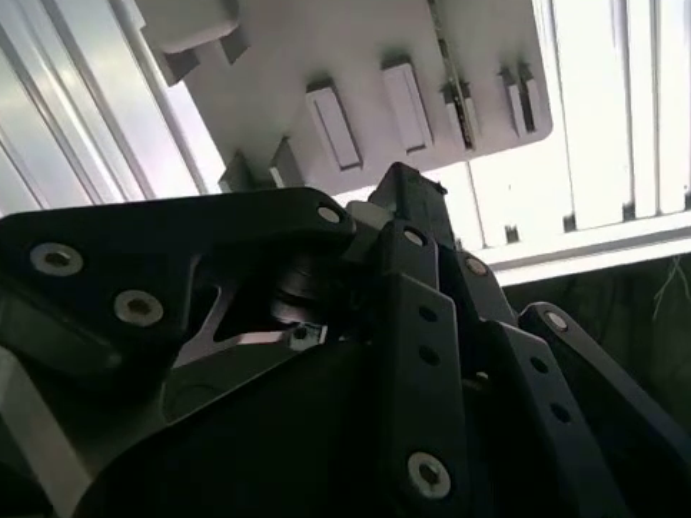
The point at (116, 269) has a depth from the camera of 80 millimeters.
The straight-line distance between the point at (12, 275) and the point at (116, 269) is 13 millimeters.
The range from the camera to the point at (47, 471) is 72 millimeters.
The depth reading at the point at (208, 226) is 96 millimeters.
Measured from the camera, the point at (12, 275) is 72 millimeters away.
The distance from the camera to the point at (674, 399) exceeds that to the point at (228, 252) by 1463 millimeters.
